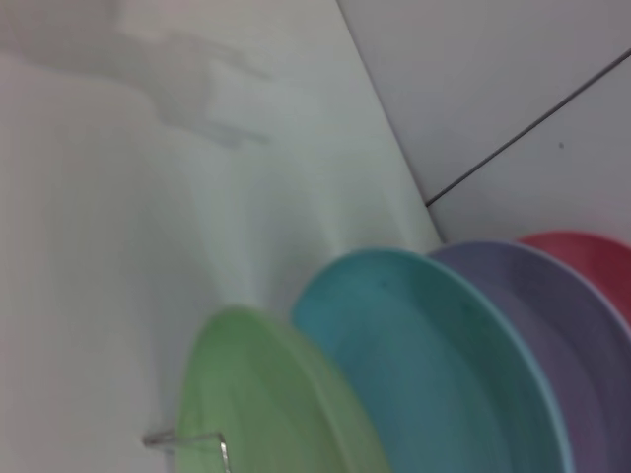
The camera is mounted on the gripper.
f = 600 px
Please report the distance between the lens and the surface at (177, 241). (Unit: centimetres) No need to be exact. About 40 centimetres
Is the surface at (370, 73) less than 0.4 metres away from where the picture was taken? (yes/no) No
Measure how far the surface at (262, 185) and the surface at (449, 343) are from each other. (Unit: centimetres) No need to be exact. About 21 centimetres
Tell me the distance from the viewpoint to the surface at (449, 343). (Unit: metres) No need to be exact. About 0.30 metres
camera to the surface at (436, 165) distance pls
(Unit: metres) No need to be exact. About 0.53 metres
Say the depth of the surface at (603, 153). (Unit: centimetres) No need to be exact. About 41 centimetres
